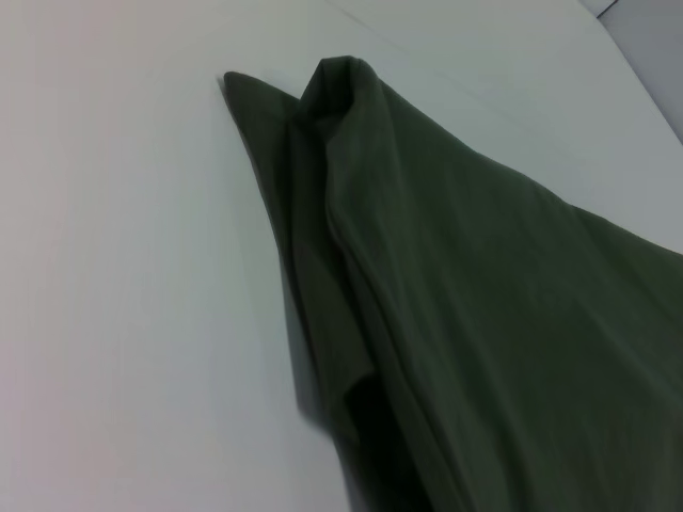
What's the camera depth reading for the point at 174,352?
(A) 123 mm (B) 185 mm
B
how far behind the point at 93,67, depth-wise, is the point at 508,192?
(A) 171 mm (B) 633 mm (C) 329 mm
A
Figure out whether the point at 47,349 or the point at 66,77 is nearer the camera.
(A) the point at 66,77 (B) the point at 47,349
B
From the camera, how far is the point at 337,305?
(A) 56 mm (B) 113 mm (C) 231 mm (D) 471 mm
C
how far between the point at 508,192 and the point at 271,282
(A) 58 mm (B) 29 mm (C) 113 mm (D) 223 mm
D
Say the depth of the point at 271,282.
(A) 75 mm (B) 131 mm (C) 228 mm (D) 43 mm
C
